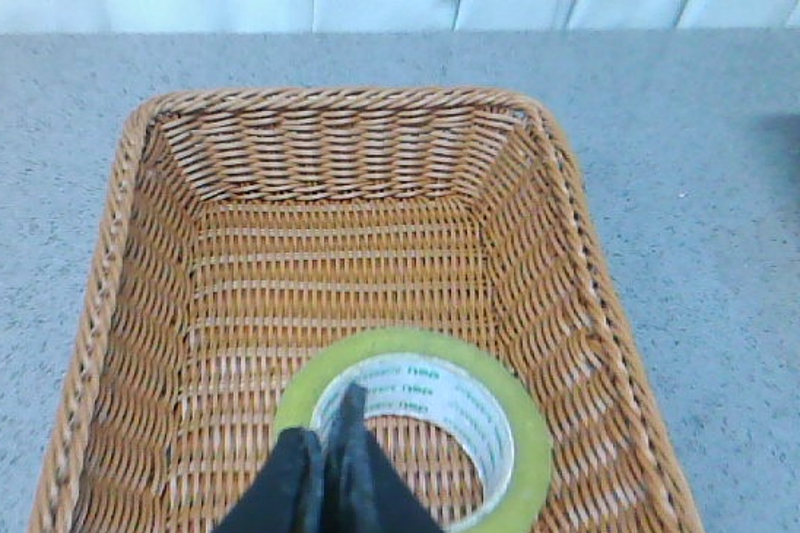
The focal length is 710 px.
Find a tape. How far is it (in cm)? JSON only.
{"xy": [418, 373], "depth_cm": 31.2}
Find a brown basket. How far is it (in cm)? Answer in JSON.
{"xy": [279, 222], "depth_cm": 43.0}
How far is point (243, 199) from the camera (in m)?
0.438
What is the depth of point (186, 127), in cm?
41.1
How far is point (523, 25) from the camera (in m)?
0.582
